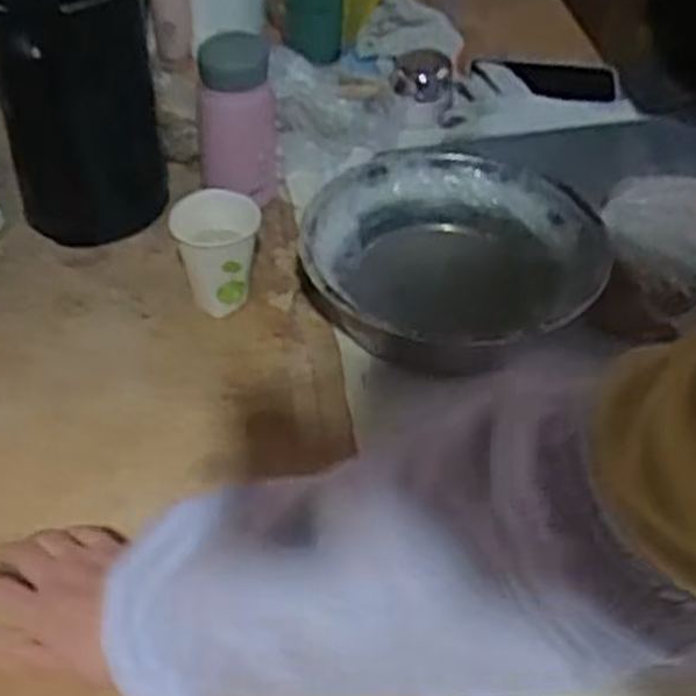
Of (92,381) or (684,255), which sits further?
(684,255)

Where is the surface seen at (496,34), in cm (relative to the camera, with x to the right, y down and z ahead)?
(16.9, -37.1, 120.6)

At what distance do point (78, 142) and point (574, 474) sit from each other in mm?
605

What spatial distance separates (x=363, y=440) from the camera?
69.5 cm

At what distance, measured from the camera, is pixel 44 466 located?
64.6cm

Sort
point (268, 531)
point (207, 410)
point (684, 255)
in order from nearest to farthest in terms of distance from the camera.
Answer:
1. point (268, 531)
2. point (207, 410)
3. point (684, 255)

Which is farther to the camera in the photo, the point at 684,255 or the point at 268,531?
the point at 684,255

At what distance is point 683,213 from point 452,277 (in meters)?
0.20

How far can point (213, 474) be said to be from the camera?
652 millimetres

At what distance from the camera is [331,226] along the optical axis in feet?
2.60

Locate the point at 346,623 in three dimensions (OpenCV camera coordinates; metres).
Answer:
(0.000, 0.121, 0.381)

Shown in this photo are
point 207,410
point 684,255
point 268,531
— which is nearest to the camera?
point 268,531

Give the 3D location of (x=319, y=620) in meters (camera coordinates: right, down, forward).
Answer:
(-0.012, 0.121, 0.385)

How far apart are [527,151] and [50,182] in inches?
17.46

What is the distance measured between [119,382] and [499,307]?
308mm

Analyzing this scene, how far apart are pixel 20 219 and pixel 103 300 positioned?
0.15 meters

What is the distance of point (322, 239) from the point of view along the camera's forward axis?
0.78 meters

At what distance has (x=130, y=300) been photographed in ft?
2.61

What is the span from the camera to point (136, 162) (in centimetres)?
88.0

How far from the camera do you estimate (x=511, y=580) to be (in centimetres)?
34.4

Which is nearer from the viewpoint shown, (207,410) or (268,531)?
(268,531)

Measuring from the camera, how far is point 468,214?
2.781 ft

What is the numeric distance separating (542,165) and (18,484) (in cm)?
54.7
